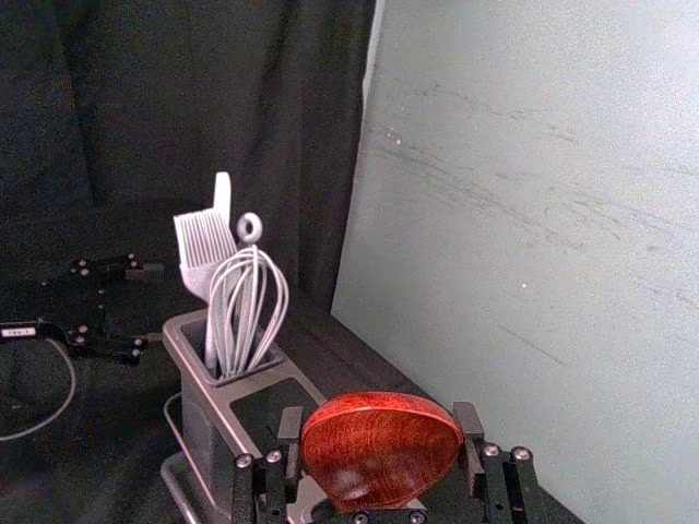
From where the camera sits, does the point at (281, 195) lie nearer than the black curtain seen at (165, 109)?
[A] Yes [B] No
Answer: [B]
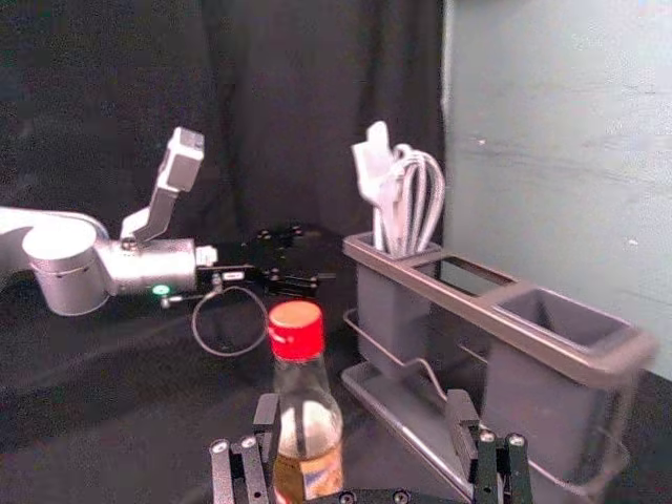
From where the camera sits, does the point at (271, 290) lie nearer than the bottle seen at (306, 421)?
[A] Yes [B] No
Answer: [B]
